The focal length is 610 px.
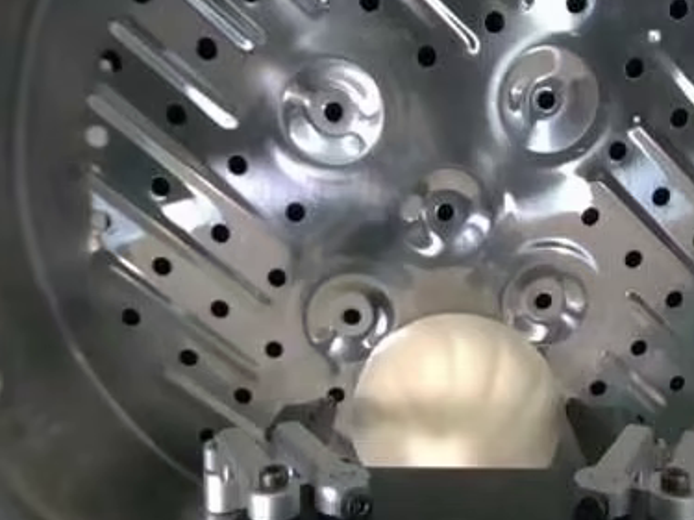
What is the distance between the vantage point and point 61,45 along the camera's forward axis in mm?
201

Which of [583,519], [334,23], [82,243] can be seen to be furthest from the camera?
[82,243]

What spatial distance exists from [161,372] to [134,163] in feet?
0.257

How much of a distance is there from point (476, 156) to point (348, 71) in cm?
5.1

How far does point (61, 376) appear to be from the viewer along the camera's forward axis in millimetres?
219

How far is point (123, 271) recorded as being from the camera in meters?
0.225

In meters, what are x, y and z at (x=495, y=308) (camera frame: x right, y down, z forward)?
(0.055, 0.018, 0.220)

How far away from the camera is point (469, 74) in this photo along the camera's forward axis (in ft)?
0.654

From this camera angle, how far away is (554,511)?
0.142 meters

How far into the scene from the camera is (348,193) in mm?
213

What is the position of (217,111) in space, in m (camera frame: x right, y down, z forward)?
(-0.042, -0.049, 0.208)

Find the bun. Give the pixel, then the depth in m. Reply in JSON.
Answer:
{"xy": [446, 387], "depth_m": 0.222}

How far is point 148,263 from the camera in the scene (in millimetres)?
224

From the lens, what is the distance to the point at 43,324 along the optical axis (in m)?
0.219

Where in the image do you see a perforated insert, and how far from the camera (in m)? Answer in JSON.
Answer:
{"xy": [437, 202], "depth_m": 0.212}

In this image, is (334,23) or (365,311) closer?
(334,23)

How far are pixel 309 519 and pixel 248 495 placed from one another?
0.051 ft

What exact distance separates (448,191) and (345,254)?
4.3 centimetres

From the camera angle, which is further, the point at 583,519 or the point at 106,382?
the point at 106,382
